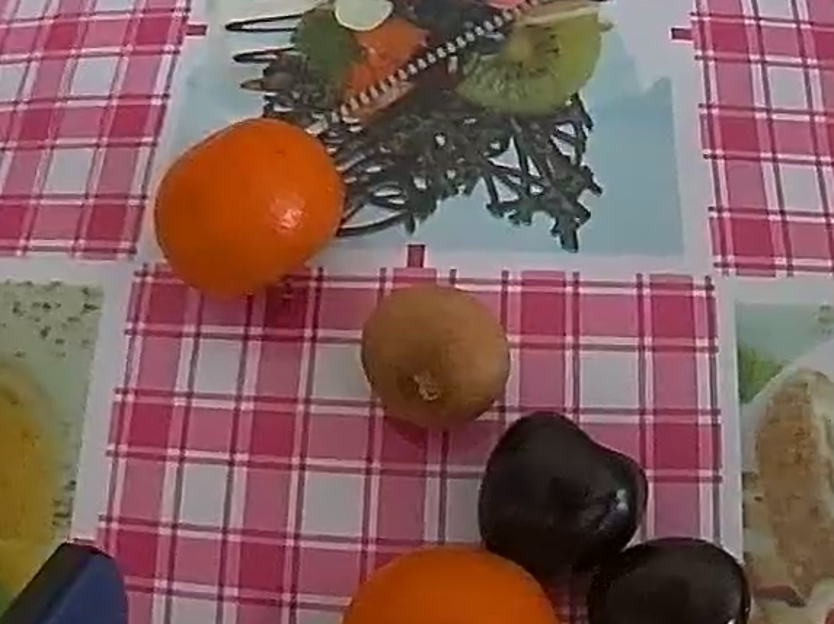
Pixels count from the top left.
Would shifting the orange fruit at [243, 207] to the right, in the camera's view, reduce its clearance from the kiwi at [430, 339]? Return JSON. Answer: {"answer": "yes"}
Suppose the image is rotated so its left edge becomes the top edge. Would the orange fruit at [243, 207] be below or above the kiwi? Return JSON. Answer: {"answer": "above"}
